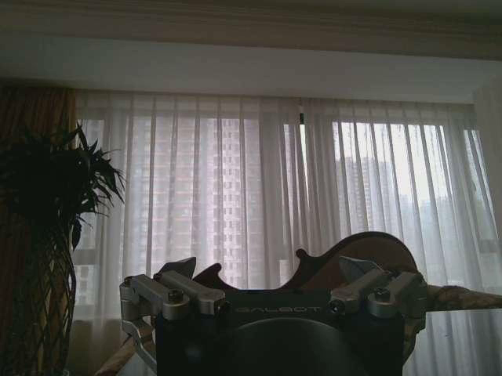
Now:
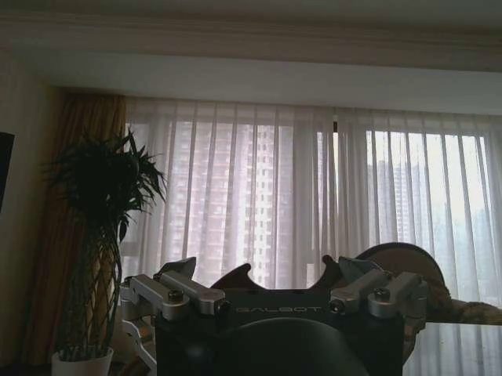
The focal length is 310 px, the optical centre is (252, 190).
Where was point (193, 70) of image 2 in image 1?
[149, 58]
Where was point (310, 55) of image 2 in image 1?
[273, 40]
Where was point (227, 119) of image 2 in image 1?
[189, 113]
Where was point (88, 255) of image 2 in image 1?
[34, 267]
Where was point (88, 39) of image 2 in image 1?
[22, 20]
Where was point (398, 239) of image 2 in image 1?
[369, 228]
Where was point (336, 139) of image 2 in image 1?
[303, 131]
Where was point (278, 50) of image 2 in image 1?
[239, 35]
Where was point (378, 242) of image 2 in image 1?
[349, 232]
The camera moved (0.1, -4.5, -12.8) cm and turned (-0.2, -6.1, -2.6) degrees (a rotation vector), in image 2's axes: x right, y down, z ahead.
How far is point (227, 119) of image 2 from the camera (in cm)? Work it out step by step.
Match in image 1: (189, 113)
Lens distortion: small
Corrected for the turn = (189, 113) rotated by (0.2, 6.1, 2.6) degrees = (226, 111)
Shift in y = 111 − 119 = -8 px, too small to triangulate
Depth ≈ 286.2 cm
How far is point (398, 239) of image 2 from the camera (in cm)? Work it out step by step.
Match in image 1: (369, 228)
Lens distortion: small
Corrected for the turn = (369, 228) rotated by (0.2, 6.1, 2.6) degrees = (406, 235)
Shift in x = 406 − 398 = 8 px, too small to triangulate
Depth ≈ 272.3 cm
